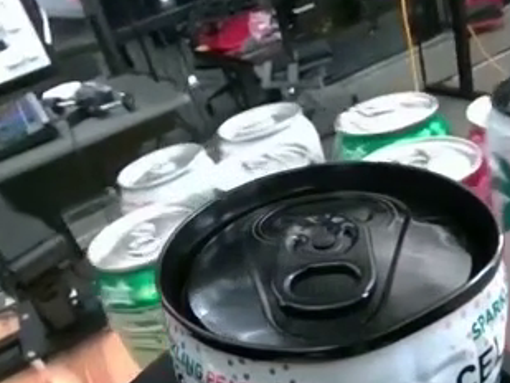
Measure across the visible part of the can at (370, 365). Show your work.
Actual span ≈ 5.0 cm
Edge pixels: (174, 365), (500, 365)
Span in the image = 500 - 174 = 326 px
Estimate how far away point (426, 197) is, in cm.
9.6
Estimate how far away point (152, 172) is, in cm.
31.8
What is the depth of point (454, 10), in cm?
301.5
